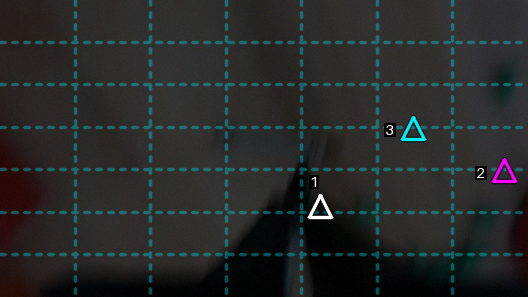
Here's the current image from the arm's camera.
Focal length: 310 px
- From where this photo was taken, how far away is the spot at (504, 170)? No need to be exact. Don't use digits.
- twenty-three centimetres
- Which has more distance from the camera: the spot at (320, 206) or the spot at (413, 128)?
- the spot at (413, 128)
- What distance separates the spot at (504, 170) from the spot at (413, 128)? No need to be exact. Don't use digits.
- eight centimetres
